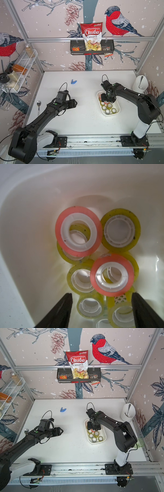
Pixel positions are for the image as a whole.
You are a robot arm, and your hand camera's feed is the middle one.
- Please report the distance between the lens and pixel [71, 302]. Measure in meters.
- 0.101 m
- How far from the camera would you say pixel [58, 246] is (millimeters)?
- 125 mm
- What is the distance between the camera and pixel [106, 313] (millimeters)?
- 145 mm
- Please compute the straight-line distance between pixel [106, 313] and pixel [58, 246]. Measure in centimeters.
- 12.5 cm
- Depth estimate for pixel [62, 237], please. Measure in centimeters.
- 11.2 cm
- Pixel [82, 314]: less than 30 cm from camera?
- yes
